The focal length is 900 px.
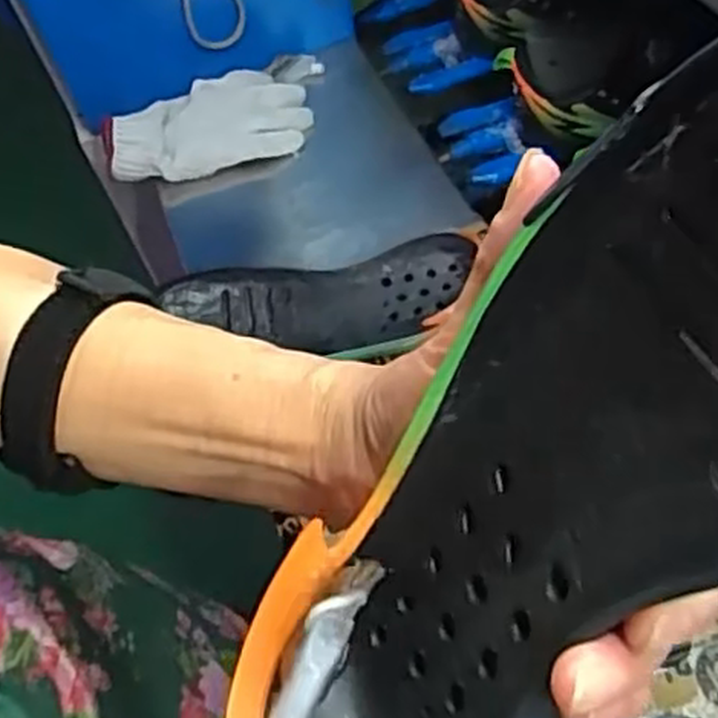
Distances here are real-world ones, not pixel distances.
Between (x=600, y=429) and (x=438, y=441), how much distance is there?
0.169 feet

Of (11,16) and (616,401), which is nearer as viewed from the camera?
(616,401)

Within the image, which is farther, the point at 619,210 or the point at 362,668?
the point at 362,668

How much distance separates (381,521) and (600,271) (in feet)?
0.319

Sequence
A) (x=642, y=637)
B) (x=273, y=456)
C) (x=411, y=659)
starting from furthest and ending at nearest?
(x=273, y=456), (x=411, y=659), (x=642, y=637)

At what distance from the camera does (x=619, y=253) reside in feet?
0.683

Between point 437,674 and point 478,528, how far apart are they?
0.135 ft

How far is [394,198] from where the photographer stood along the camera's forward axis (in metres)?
0.783

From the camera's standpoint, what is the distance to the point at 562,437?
0.733 ft

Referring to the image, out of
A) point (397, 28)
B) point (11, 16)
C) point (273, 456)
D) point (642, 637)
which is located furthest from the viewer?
point (397, 28)

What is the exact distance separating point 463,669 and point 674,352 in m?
0.101

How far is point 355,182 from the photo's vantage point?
31.57 inches

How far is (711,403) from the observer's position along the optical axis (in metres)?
0.189

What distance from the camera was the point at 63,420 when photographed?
319mm

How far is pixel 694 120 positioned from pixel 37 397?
23.7 cm

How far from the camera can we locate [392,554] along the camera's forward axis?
0.263 metres

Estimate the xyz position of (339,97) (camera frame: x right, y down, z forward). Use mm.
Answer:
(-20, -261, 867)

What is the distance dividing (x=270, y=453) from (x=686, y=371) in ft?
0.480

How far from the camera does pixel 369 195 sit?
2.578 feet

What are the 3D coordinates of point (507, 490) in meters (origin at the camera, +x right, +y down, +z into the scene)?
(0.038, 0.032, 0.234)

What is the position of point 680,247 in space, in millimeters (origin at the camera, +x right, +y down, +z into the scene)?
(71, -25, 195)

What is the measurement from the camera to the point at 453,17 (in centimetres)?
91.7

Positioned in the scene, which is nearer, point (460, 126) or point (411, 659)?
point (411, 659)
